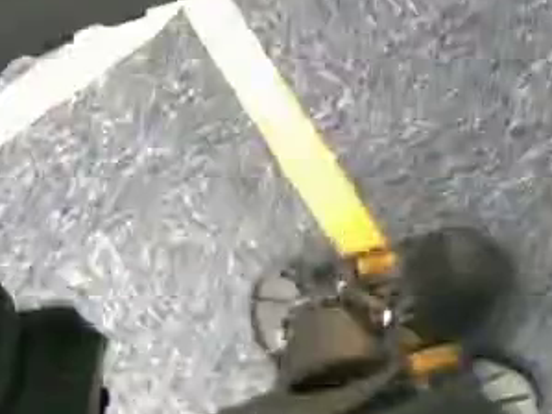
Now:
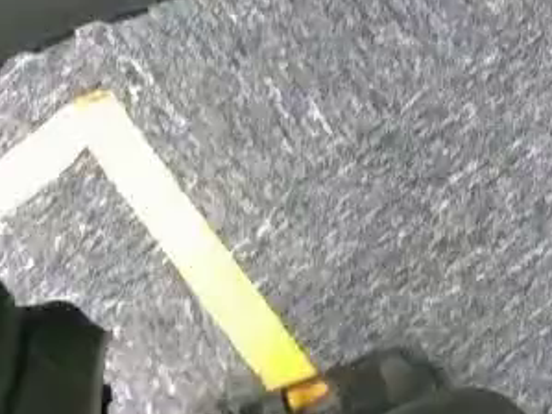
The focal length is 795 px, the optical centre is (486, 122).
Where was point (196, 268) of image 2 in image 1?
[279, 134]
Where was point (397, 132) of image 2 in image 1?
[482, 13]
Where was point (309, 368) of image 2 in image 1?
[379, 238]
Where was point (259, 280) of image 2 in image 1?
[337, 150]
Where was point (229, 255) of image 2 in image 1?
[310, 124]
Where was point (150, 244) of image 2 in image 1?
[236, 108]
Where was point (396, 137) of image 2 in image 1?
[480, 19]
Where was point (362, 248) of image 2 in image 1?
[438, 128]
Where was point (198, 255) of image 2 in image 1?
[281, 122]
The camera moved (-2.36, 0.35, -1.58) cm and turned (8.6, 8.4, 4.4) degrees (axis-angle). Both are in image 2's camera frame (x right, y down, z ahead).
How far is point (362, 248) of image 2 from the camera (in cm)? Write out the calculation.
Match in image 1: (438, 128)
Lens distortion: small
Corrected for the turn = (438, 128) rotated by (-8.6, -8.4, -4.4) degrees = (323, 258)
Parallax in x = 323 - 362 = -39 px
Pixels from centre = 323 - 486 = -163 px
Depth = (focal length * move right - pixels from centre * move ahead) / parallax = (795 * (-2.36) - (-163) * (-1.58)) / (-39) = (-1876.2 - 257.54) / (-39) = -2133.74 / (-39) = 54.7 cm
